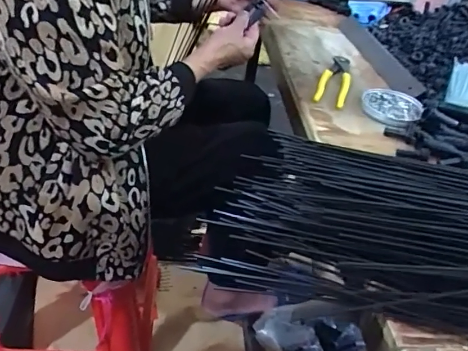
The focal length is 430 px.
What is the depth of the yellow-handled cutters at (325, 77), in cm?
69.5
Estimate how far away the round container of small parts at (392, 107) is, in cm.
64.1
